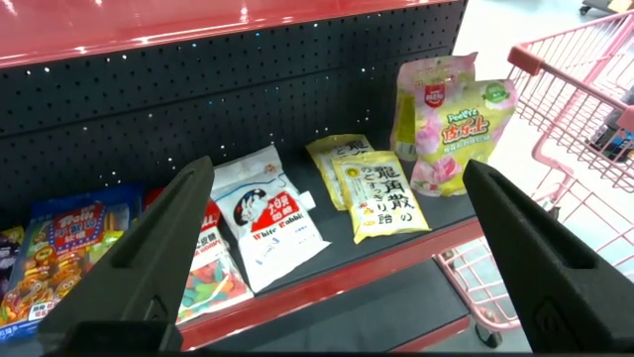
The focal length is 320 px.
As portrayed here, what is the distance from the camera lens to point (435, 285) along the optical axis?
89.5 cm

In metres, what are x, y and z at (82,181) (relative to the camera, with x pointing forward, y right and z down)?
(0.558, -0.399, -0.007)

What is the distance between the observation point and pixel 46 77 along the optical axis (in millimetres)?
445

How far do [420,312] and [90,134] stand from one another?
82.7cm

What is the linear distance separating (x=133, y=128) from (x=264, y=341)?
1.874 ft

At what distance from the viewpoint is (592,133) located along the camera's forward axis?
0.510m

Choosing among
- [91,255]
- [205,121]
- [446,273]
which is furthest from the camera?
[446,273]

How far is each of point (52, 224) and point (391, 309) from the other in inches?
29.63

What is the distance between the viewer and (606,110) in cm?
47.7

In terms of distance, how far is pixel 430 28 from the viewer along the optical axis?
2.043 feet

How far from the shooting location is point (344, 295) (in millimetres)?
874

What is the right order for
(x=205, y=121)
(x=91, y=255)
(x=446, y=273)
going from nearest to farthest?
(x=91, y=255)
(x=205, y=121)
(x=446, y=273)

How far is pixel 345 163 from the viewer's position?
61.8 cm

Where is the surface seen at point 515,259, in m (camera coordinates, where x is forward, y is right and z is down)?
(0.092, 0.058, 0.021)

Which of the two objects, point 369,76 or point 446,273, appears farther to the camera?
point 446,273

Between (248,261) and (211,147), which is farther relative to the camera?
(211,147)

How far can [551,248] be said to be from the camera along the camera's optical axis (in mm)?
83

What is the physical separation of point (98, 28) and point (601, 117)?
64.3cm

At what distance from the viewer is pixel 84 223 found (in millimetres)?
516

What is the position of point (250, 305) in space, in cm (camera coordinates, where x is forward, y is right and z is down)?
(47.0, -9.3, 17.4)

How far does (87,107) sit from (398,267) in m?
0.550

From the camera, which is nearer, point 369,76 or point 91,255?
point 91,255

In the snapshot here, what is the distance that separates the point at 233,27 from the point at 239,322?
407 mm
